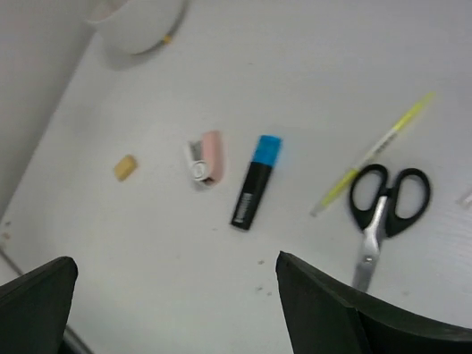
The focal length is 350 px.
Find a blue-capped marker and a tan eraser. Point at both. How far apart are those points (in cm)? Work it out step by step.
Blue-capped marker: pixel (268, 147), depth ≈ 37.8 cm
Tan eraser: pixel (127, 164), depth ≈ 50.6 cm
Difference across the image ≈ 17.3 cm
Depth difference = 50.6 − 37.8 = 12.8 cm
Total distance = √(difference across the image² + depth difference²) = √(17.3² + 12.8²) = 21.5 cm
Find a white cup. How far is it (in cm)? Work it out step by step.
Location: (130, 26)
Edges: (94, 26), (172, 26)
Size in the image = 172 − 94 = 78 px
Real size ≈ 11.4 cm
Depth = focal length × real size / size in the image = 350 × 11.4 / 78 = 51.2 cm
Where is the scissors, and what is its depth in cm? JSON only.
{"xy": [379, 223], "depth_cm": 30.4}
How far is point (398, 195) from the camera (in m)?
0.302
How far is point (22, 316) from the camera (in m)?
0.102
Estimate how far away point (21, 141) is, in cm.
70.5
